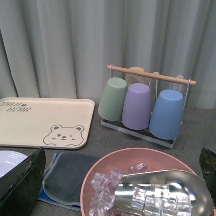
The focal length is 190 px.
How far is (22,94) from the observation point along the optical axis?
72.9 cm

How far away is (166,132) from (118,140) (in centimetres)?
14.6

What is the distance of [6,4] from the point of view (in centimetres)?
53.9

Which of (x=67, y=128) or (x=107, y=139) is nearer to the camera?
(x=107, y=139)

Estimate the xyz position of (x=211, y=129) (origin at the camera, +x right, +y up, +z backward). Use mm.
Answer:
(327, -67, -597)

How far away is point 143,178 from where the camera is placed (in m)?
0.320

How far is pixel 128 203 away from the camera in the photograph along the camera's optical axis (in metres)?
0.295

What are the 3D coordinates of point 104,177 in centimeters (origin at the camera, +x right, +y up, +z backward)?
(-0.7, -12.3, -32.8)

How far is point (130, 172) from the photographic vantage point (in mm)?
356

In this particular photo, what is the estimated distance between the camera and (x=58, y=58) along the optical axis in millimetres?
628

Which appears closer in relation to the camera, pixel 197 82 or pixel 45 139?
pixel 45 139

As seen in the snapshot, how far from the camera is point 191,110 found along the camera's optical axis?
2.282ft

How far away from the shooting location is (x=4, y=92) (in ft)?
2.400

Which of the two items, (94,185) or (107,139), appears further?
(107,139)

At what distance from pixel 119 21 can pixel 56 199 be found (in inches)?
20.41

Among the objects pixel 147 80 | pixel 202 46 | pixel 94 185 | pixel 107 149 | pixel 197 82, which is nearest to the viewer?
pixel 94 185

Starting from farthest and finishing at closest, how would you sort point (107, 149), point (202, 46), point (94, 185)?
point (202, 46) → point (107, 149) → point (94, 185)

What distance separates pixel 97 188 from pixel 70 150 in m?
0.207

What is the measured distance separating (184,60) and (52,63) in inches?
17.45

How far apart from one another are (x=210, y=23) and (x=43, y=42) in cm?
53.4

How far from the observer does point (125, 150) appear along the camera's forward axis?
1.209 ft

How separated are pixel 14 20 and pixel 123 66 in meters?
0.379

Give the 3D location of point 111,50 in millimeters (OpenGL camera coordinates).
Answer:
(11, 188, -617)
